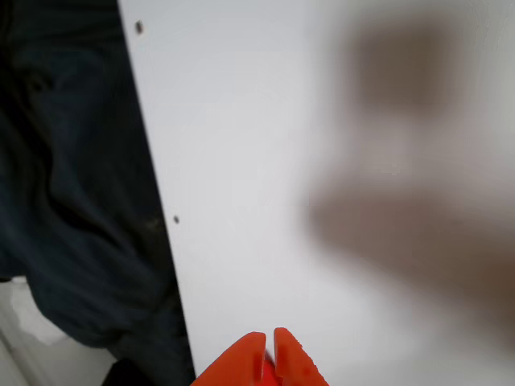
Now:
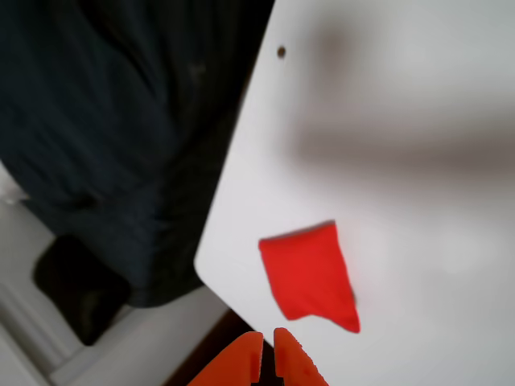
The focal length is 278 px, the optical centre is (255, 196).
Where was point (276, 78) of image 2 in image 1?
[182, 238]
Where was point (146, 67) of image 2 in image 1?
[112, 234]
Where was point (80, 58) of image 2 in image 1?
[67, 240]
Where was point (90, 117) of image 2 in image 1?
[88, 278]
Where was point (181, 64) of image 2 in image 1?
[138, 224]
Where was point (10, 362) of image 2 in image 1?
out of view
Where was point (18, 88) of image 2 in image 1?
[37, 268]
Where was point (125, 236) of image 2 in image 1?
[160, 358]
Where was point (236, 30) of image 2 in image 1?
hidden
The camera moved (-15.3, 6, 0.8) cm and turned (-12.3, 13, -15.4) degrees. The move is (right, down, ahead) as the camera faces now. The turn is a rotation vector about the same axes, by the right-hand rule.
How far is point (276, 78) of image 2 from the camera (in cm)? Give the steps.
Same point in image 1: (182, 238)
Lens distortion: small
Without the rotation = (182, 238) rotated by (12.3, -13, 15.4) degrees = (108, 148)
Parallax in x = 108 - 276 = -168 px
Pixels from centre = 108 - 255 = -147 px
Depth = (focal length * move right - pixels from centre * move ahead) / parallax = (278 * (-15.3) - (-147) * 0.8) / (-168) = (-4253.4 - (-117.6)) / (-168) = -4135.8 / (-168) = 24.6 cm
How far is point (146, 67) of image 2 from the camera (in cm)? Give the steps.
Same point in image 1: (112, 234)
Lens distortion: small
Without the rotation = (112, 234) rotated by (12.3, -13, 15.4) degrees = (21, 120)
Parallax in x = 21 - 146 = -125 px
Pixels from centre = 21 - 255 = -234 px
Depth = (focal length * move right - pixels from centre * move ahead) / parallax = (278 * (-15.3) - (-234) * 0.8) / (-125) = (-4253.4 - (-187.2)) / (-125) = -4066.2 / (-125) = 32.5 cm
